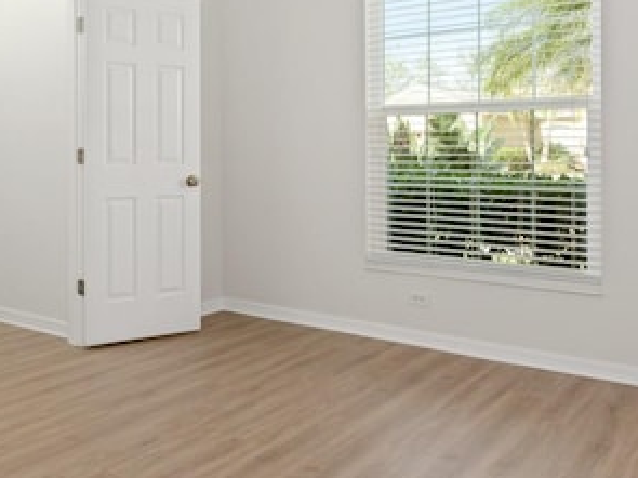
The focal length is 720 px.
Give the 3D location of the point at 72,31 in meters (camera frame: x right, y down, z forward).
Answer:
(-1.51, -1.27, 4.20)

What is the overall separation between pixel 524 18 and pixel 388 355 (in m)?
2.04

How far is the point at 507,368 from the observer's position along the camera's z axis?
408 centimetres

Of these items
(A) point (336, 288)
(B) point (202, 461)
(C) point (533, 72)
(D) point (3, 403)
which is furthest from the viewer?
(A) point (336, 288)

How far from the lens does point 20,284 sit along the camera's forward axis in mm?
4875

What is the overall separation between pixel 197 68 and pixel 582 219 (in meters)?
2.53

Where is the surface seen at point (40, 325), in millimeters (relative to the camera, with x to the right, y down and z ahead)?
(-1858, 566, 4750)

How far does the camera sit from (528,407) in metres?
3.48

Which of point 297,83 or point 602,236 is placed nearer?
point 602,236

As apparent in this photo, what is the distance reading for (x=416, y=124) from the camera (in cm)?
444

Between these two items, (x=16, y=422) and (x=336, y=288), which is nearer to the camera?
(x=16, y=422)

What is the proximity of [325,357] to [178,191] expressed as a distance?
1.44 meters

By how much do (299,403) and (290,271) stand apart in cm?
169

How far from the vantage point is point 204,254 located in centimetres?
523

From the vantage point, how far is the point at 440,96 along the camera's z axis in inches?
170

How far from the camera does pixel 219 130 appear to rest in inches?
207

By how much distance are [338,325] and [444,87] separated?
66.5 inches

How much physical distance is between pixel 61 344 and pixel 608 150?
3.31 meters

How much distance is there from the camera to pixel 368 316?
473cm

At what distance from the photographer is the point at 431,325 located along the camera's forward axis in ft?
14.7

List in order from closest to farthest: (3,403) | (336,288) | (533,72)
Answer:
(3,403), (533,72), (336,288)

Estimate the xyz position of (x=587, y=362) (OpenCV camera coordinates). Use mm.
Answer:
(1380, 621, 3966)
